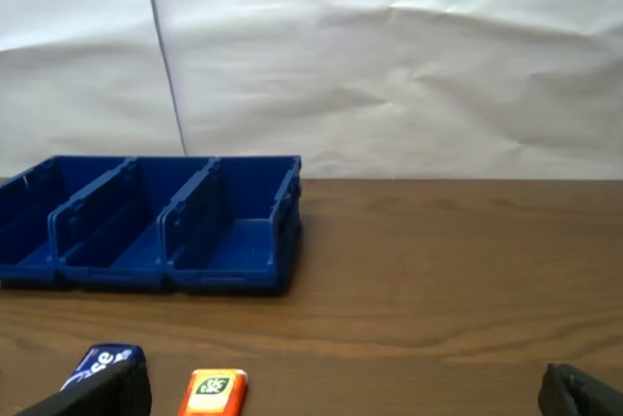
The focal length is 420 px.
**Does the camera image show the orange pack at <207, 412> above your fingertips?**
No.

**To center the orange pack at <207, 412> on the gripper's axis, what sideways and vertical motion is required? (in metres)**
Go 0.092 m to the left and 0.150 m down.

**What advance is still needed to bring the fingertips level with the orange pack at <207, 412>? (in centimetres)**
The orange pack at <207, 412>: 10.6 cm.

